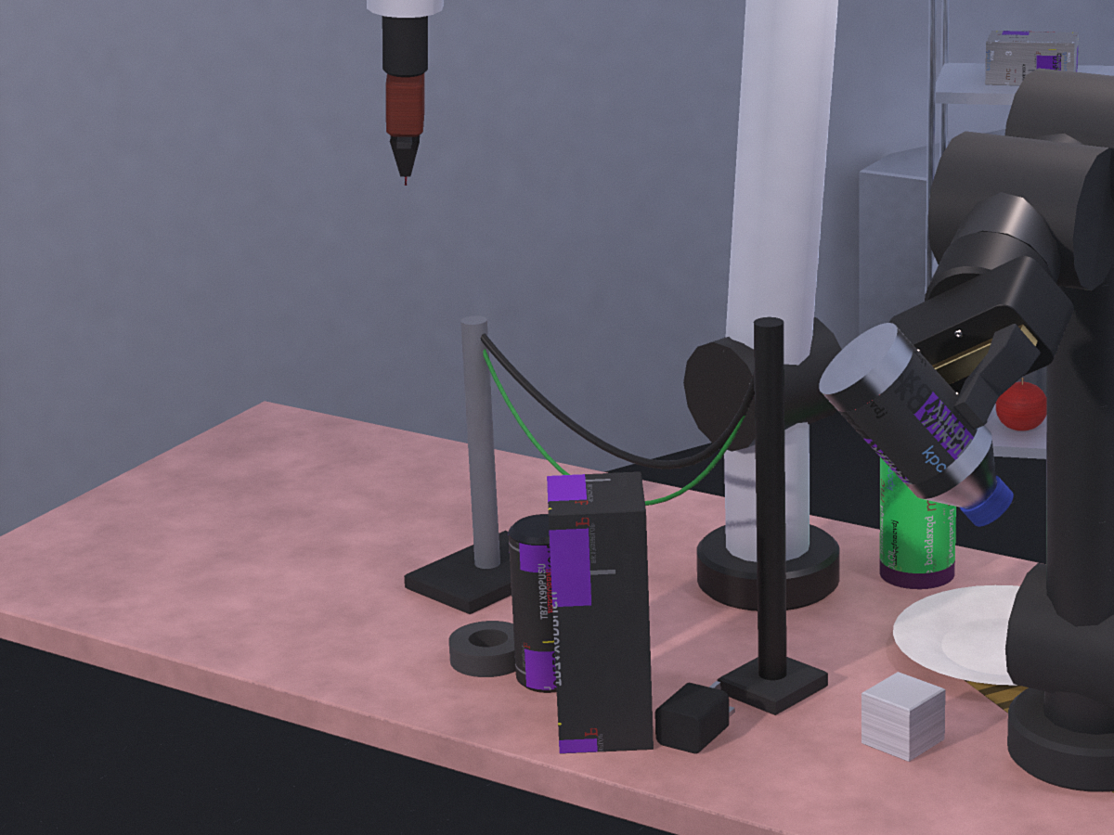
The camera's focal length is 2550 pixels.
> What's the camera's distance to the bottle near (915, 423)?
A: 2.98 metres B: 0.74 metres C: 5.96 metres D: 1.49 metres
D: 1.49 metres
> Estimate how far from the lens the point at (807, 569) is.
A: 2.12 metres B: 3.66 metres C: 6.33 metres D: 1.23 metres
A: 2.12 metres
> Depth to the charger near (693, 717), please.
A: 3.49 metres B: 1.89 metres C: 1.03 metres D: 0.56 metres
B: 1.89 metres
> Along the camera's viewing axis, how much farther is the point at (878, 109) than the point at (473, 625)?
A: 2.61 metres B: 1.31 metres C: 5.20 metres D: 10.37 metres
A: 2.61 metres
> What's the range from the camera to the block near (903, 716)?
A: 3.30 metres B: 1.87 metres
B: 1.87 metres
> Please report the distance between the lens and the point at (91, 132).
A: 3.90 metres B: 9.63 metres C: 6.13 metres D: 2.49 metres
A: 3.90 metres
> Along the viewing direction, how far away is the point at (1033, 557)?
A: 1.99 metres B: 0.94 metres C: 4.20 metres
C: 4.20 metres
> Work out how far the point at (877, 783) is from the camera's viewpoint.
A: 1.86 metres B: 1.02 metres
A: 1.86 metres
